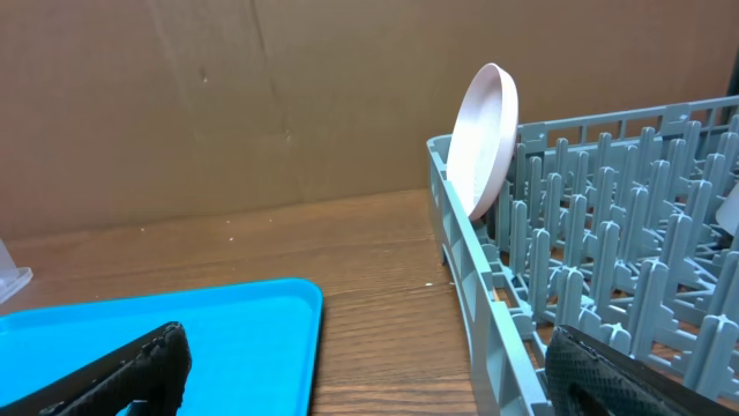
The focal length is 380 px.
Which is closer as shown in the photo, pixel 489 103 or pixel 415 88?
pixel 489 103

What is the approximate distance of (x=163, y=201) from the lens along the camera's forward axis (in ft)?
2.15

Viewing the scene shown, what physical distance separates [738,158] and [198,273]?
66.2cm

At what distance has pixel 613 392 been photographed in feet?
0.23

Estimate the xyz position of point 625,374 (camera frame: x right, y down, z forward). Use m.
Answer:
(0.047, 0.031, 0.068)

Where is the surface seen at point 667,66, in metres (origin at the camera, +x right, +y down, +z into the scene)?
(0.441, -0.204, 0.541)

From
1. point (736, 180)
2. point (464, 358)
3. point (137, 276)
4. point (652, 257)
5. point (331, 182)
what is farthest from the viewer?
point (331, 182)

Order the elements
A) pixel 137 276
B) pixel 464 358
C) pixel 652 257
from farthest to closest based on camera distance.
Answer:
pixel 137 276 > pixel 652 257 > pixel 464 358

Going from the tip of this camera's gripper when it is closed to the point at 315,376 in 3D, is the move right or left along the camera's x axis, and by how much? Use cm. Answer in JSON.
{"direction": "left", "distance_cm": 4.2}

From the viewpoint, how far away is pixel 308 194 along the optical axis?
25.22 inches

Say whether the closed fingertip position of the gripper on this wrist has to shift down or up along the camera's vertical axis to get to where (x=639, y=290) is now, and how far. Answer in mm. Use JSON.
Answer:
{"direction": "down", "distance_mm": 22}

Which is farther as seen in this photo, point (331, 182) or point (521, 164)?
point (331, 182)

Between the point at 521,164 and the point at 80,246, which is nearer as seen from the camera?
the point at 521,164

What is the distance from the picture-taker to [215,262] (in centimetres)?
51.1

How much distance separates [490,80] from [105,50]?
0.55 metres

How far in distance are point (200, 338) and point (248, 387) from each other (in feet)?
0.32

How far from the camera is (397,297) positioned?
390mm

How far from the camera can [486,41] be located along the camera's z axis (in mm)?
533

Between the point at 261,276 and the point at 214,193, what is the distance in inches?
9.81

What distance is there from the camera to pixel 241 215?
2.111ft

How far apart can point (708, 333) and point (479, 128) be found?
32.1 centimetres

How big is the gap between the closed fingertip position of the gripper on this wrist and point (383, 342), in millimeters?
258

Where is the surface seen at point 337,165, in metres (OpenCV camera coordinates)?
(-0.047, -0.066, 0.615)

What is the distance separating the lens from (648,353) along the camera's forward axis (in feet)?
0.88

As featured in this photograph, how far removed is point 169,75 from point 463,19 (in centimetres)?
43.8

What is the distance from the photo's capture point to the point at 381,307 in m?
0.38

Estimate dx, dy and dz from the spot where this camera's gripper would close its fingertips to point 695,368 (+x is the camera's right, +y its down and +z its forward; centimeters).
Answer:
(18.1, 5.4, 10.8)
